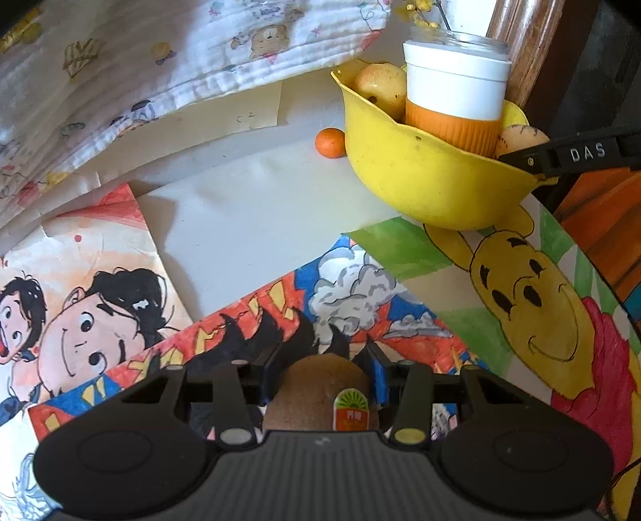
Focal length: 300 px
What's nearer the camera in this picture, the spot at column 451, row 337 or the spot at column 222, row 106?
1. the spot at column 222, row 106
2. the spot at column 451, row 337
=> 2
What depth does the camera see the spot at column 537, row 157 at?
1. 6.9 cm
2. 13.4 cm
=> 2
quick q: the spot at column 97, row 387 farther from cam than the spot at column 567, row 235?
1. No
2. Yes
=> 1
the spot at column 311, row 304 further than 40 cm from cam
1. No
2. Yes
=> 1
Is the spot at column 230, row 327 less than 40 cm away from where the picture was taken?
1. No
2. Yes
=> 2
